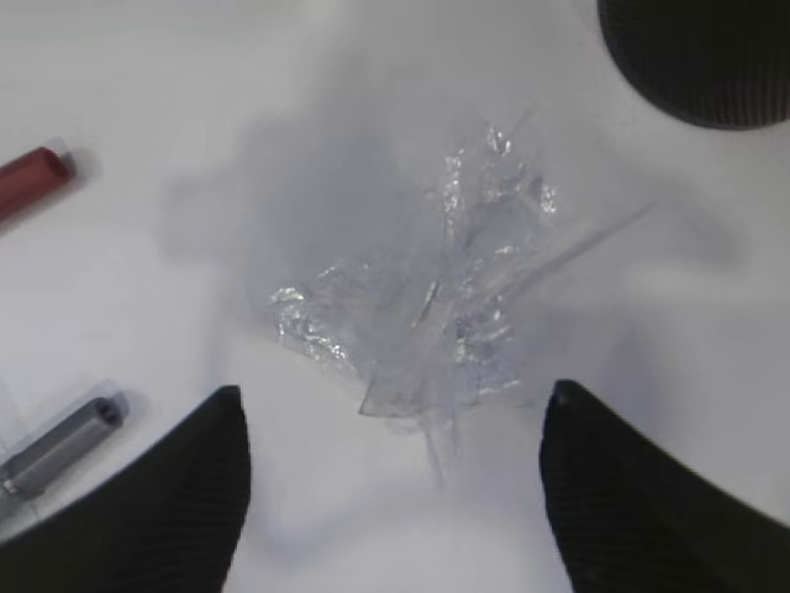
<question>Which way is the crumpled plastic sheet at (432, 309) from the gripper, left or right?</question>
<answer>Right</answer>
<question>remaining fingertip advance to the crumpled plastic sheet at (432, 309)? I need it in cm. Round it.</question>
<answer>6 cm</answer>
